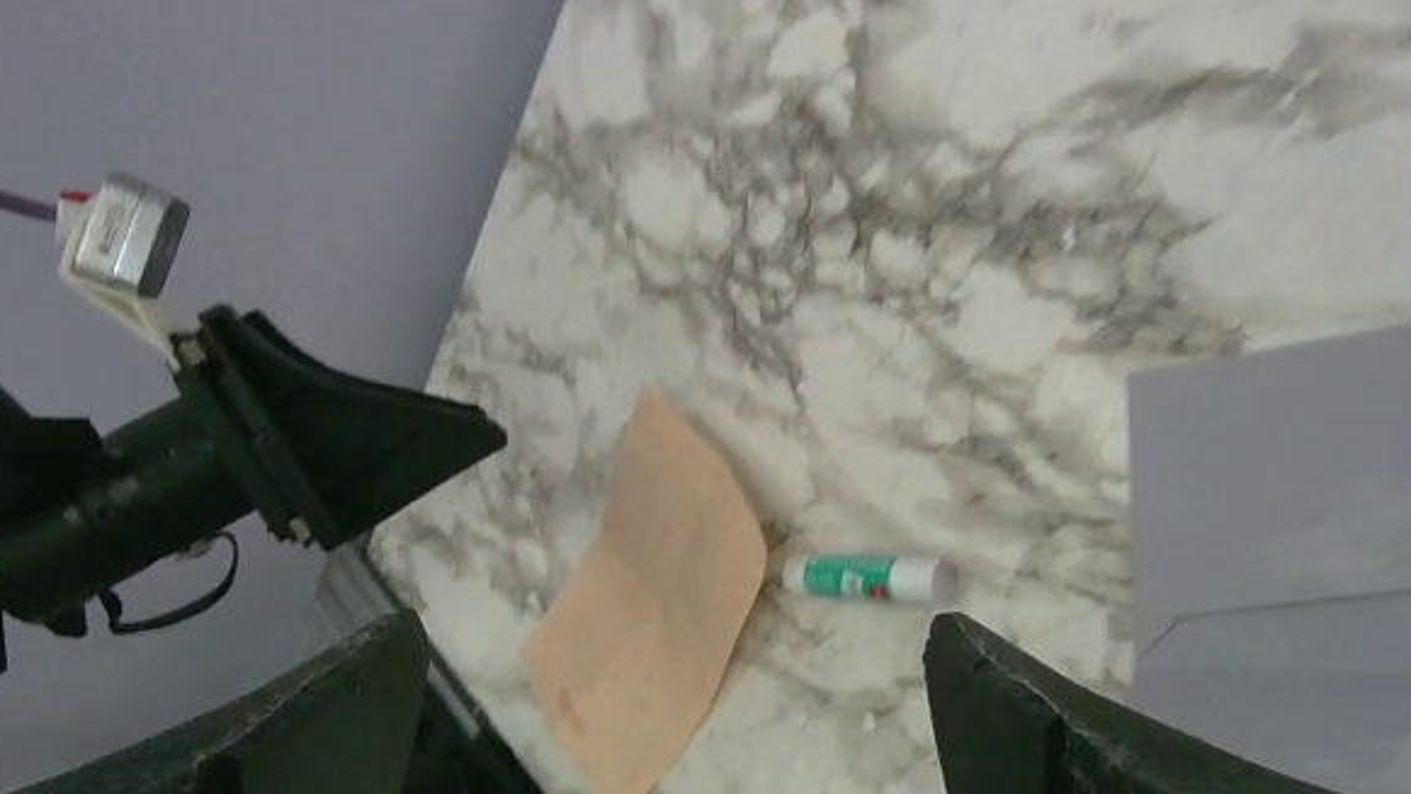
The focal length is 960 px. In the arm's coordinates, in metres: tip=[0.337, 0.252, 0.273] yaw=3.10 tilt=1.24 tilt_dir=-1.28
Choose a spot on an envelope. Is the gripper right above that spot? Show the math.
Envelope: at (1302, 472)
Spot straight below the gripper: (1211, 683)
Error right in the picture: about 0.039 m
Error up in the picture: about 0.068 m
Picture right, in the arm's axes = (cos(yaw), sin(yaw)) = (cos(3.10), sin(3.10)) = (-0.999, 0.042)
Picture up, in the arm's axes = (-sin(yaw), cos(yaw)) = (-0.042, -0.999)
Move = error right * picture right + error up * picture up = 0.039 * (-0.999, 0.042) + 0.068 * (-0.042, -0.999) = (-0.042, -0.066) m
Goal = tip + move = (0.337, 0.252) + (-0.042, -0.066) = (0.295, 0.186) m
Length of the move = sqrt((-0.042)^2 + (-0.066)^2) = 0.078 m
Lined up (within 0.02 m)? 0.078 >= 0.02, so no
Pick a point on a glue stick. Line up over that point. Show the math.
Glue stick: at (856, 576)
Spot straight below the gripper: (1211, 683)
Error right in the picture: about -0.134 m
Error up in the picture: about 0.053 m
Picture right, in the arm's axes = (cos(yaw), sin(yaw)) = (cos(3.10), sin(3.10)) = (-0.999, 0.042)
Picture up, in the arm's axes = (-sin(yaw), cos(yaw)) = (-0.042, -0.999)
Move = error right * picture right + error up * picture up = -0.134 * (-0.999, 0.042) + 0.053 * (-0.042, -0.999) = (0.132, -0.059) m
Goal = tip + move = (0.337, 0.252) + (0.132, -0.059) = (0.469, 0.193) m
Length of the move = sqrt(0.132^2 + (-0.059)^2) = 0.145 m
Lined up before the move (within 0.02 m)? 0.145 >= 0.02, so no
